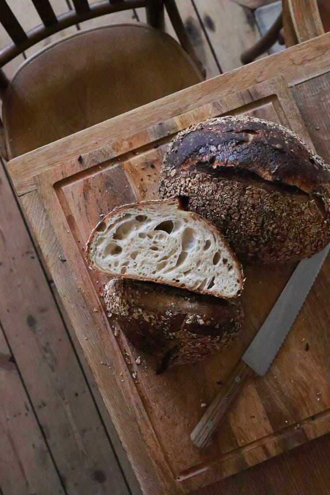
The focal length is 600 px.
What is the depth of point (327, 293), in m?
0.798
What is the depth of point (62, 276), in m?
0.802
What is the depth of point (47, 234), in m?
0.808
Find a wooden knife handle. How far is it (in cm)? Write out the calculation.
Position in the image: (221, 405)
Edges: (195, 444), (246, 364)
Span in the image = √((246 - 195)² + (444 - 364)²) = 95 px
Actual span ≈ 12.2 cm
Distance from the camera = focal length × actual span / span in the image = 600 × 12.2 / 95 = 77.1 cm
